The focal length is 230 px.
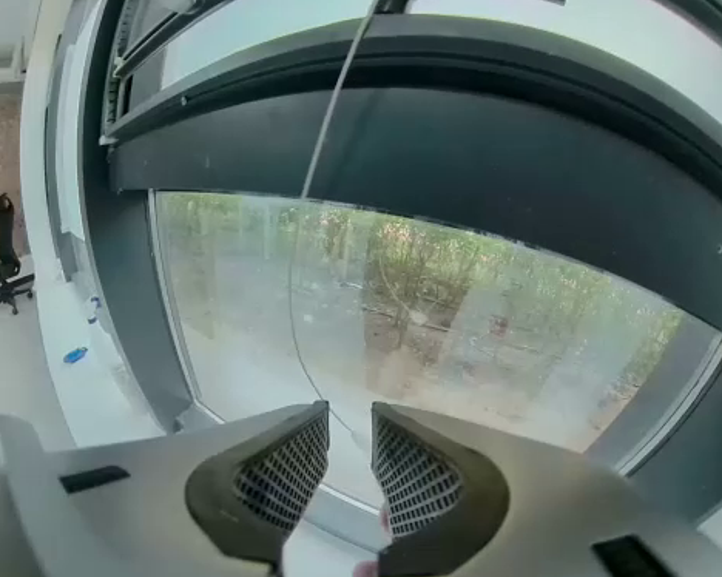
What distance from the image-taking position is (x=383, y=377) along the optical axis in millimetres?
285

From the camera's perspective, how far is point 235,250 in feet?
1.033

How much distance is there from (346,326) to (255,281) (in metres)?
0.153

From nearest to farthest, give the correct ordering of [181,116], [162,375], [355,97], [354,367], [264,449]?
[264,449], [355,97], [181,116], [354,367], [162,375]

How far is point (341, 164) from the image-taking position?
11.9 centimetres

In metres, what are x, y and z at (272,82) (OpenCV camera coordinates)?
(-0.053, -0.130, 0.111)

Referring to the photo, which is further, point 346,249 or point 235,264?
point 235,264

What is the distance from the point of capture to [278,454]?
0.074m

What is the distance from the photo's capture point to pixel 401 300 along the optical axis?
0.801ft

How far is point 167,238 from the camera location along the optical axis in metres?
0.370

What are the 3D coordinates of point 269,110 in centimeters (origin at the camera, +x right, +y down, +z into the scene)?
(-5.6, -11.3, 11.9)

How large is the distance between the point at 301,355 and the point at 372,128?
11.96 inches

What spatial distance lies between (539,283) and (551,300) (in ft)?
0.069

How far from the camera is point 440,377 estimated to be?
255 millimetres

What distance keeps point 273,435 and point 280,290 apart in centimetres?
24.8

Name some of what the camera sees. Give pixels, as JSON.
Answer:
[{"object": "cord", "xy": [329, 111]}]

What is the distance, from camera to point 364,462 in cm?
35.6

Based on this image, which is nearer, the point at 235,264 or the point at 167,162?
the point at 167,162
